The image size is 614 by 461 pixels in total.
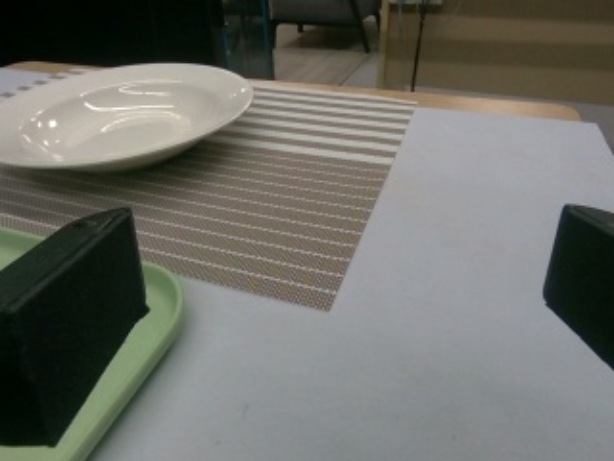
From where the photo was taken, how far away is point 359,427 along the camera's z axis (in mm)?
155

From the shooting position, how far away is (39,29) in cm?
103.8

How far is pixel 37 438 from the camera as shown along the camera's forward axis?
6.2 centimetres

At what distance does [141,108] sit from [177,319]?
28.2 centimetres

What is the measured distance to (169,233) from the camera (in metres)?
0.255

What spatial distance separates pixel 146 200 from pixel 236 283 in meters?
0.110

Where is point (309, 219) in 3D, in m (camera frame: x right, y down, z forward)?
(0.002, -0.007, 0.261)

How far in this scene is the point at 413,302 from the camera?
0.667ft

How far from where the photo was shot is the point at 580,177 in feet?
0.952

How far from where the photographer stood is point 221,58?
157.8 cm

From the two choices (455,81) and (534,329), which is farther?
(455,81)

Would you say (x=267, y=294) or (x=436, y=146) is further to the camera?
(x=436, y=146)

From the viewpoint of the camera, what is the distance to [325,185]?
295mm

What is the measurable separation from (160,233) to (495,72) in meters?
1.458

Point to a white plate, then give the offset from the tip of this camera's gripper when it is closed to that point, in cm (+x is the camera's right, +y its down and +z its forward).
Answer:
(110, 110), offset (-19.5, -11.9, 27.9)

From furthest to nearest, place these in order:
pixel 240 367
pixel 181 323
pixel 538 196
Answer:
pixel 538 196
pixel 181 323
pixel 240 367

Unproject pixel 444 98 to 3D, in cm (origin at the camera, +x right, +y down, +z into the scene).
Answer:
(16.0, -15.3, 48.2)

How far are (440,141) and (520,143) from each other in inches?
2.53
